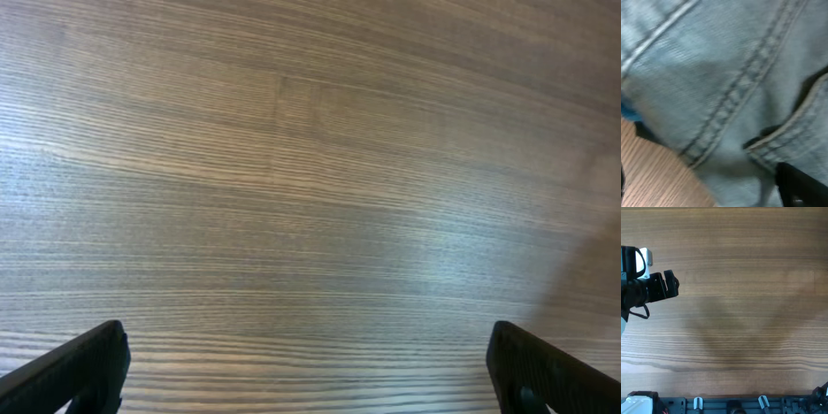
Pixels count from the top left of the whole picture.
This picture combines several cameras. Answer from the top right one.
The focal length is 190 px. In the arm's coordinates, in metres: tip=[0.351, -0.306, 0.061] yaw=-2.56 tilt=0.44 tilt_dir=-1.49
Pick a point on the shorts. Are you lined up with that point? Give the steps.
Shorts: pixel (752, 69)
Where the gripper would land: (704, 171)
Offset right in the image ≈ 0.017 m
Offset up in the image ≈ 0.049 m
Image right, in the arm's axes = (cos(yaw), sin(yaw)) = (cos(-2.56), sin(-2.56)) = (-0.836, -0.549)
Image up, in the arm's axes = (-sin(yaw), cos(yaw)) = (0.549, -0.836)
Move = offset right × image right + offset up × image up = 0.017 × (-0.836, -0.549) + 0.049 × (0.549, -0.836) = (0.013, -0.050) m
Goal = tip + move = (0.351, -0.306) + (0.013, -0.050) = (0.364, -0.356) m
Length of the move = √(0.013² + (-0.050)²) = 0.052 m
Lined up (within 0.02 m)? 0.052 ≥ 0.02, so no
